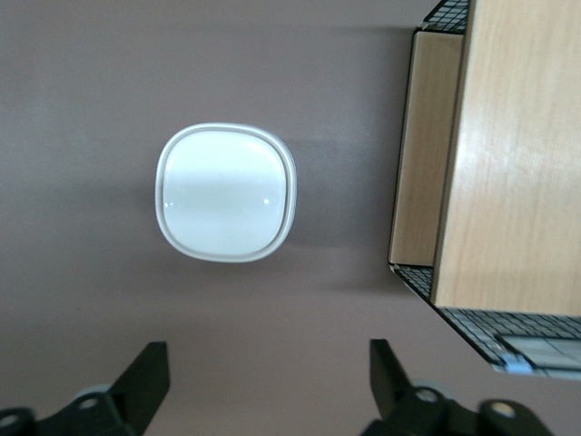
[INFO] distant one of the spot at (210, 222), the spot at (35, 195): spot at (35, 195)
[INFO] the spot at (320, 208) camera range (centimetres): 46.6
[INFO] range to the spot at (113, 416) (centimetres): 9.1
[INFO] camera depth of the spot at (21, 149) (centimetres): 44.9
